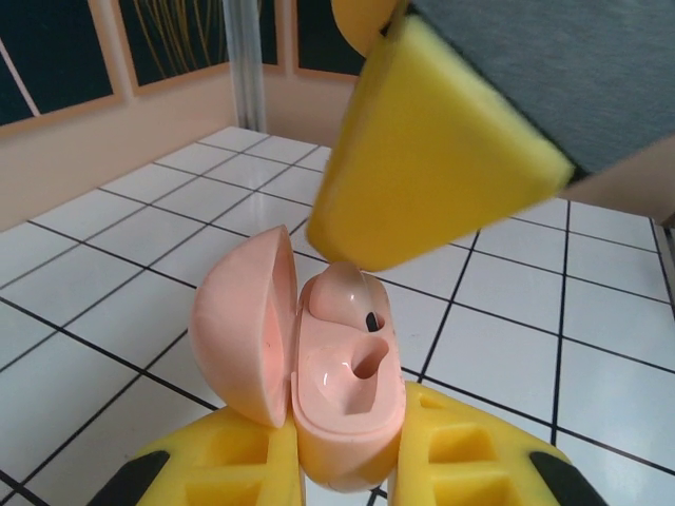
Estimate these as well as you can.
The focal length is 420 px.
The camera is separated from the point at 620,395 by 324 millimetres.
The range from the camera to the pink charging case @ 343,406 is 75 millimetres.
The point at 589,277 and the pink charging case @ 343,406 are 459 millimetres apart.
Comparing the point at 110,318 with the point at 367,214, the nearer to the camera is the point at 367,214.
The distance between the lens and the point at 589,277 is 445 millimetres.
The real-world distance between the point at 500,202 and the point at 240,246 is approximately 48 millimetres.
